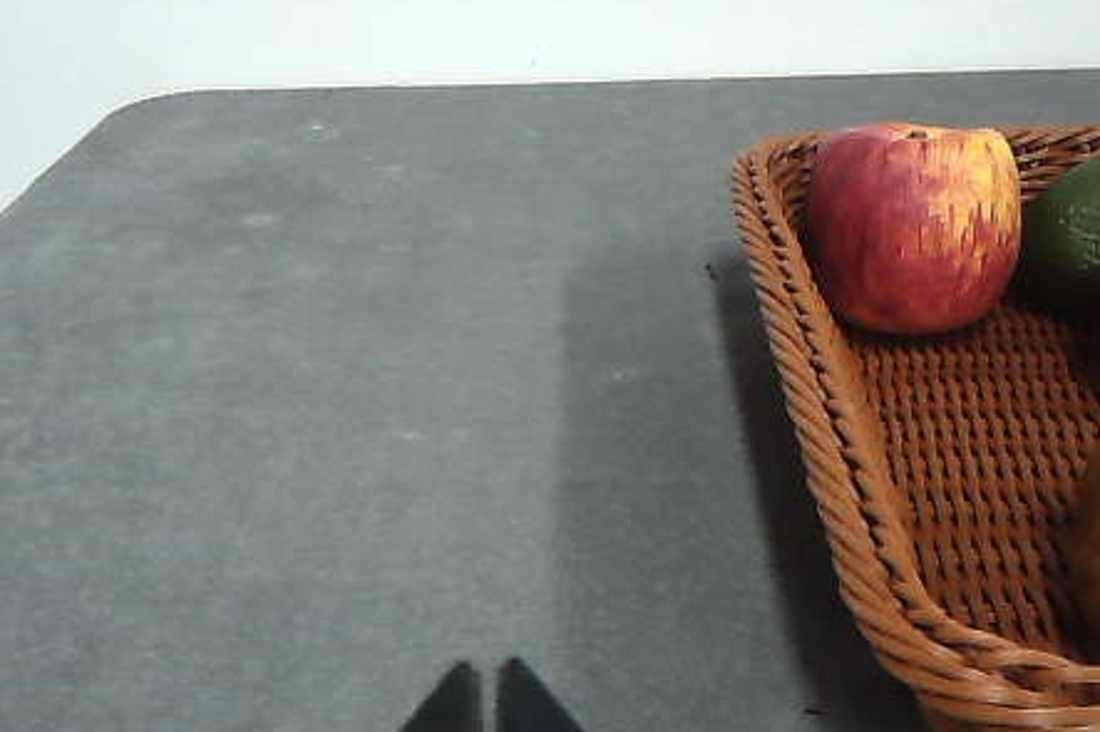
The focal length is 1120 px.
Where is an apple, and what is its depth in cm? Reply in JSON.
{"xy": [915, 204], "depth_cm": 35.9}
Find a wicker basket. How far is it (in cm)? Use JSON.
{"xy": [944, 445], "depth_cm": 34.2}
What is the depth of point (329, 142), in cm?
63.5
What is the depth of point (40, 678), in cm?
28.9
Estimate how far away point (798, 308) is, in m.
0.316
